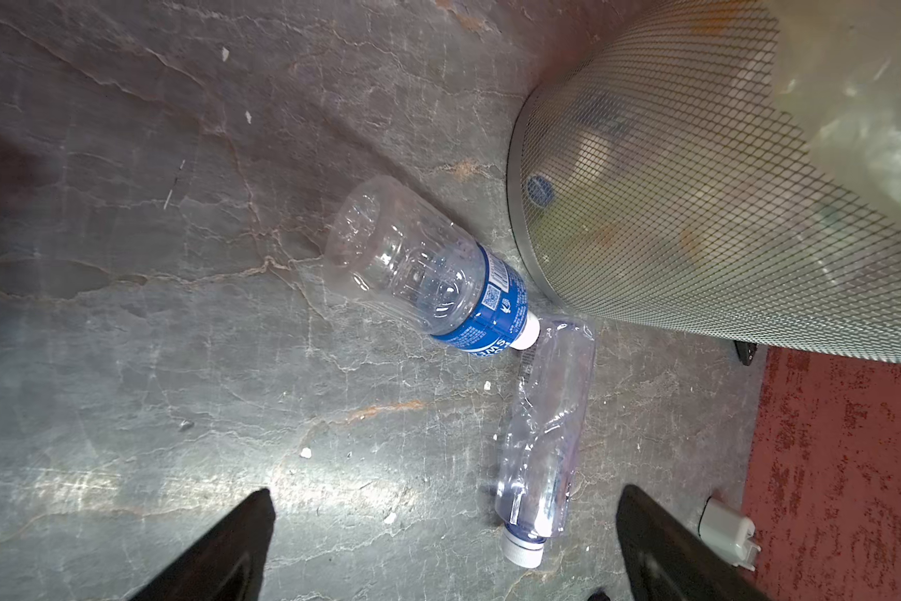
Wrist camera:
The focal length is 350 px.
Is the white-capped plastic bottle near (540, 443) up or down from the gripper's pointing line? down
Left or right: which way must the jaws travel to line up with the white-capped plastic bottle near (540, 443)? right
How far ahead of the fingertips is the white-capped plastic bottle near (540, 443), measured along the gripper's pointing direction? 12.9 cm
